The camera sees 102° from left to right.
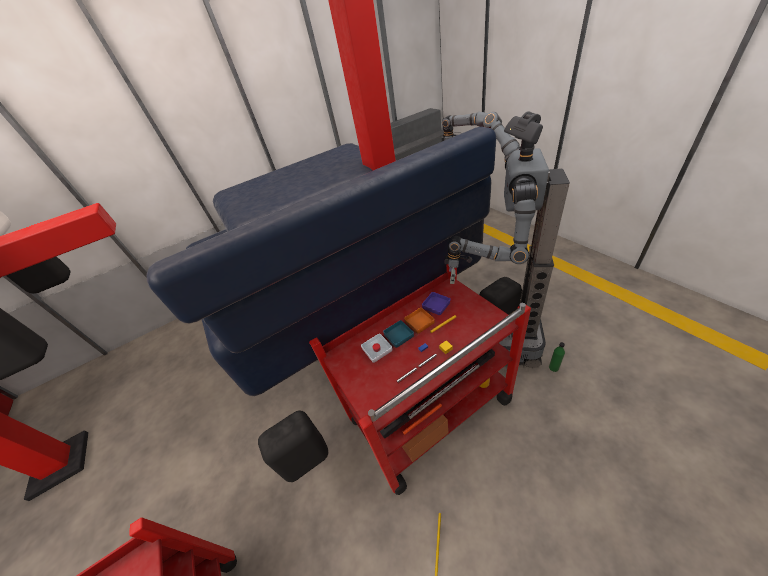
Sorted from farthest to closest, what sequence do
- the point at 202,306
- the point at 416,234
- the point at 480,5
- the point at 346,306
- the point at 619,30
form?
the point at 480,5, the point at 619,30, the point at 346,306, the point at 416,234, the point at 202,306

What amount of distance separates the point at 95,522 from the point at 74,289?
199.7 centimetres

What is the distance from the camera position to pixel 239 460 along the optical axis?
2.25m

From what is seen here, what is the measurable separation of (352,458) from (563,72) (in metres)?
3.57

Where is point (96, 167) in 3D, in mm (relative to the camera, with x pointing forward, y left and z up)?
(2598, 2397, 1005)

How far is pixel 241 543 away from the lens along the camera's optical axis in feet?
6.15

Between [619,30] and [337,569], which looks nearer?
[337,569]

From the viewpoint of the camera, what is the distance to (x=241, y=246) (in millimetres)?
1125

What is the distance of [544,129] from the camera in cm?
308.9

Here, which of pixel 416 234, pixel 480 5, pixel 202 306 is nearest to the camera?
pixel 202 306

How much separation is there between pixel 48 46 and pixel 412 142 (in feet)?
10.24

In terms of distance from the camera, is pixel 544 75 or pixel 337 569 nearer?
pixel 337 569

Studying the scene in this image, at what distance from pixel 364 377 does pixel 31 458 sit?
8.513ft

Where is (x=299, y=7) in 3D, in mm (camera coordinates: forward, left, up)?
(2801, 760, 2522)

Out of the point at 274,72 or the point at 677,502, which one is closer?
the point at 677,502

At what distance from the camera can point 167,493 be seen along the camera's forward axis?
2.16m

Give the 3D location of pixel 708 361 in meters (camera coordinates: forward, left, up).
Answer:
(2.213, -2.305, -0.522)

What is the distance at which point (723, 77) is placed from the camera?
1975 millimetres

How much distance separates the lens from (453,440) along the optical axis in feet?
6.91

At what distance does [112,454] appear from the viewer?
8.022 feet

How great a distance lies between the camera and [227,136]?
298.7 cm

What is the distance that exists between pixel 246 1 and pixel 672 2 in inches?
122.33

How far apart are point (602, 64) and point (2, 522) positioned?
18.343 ft
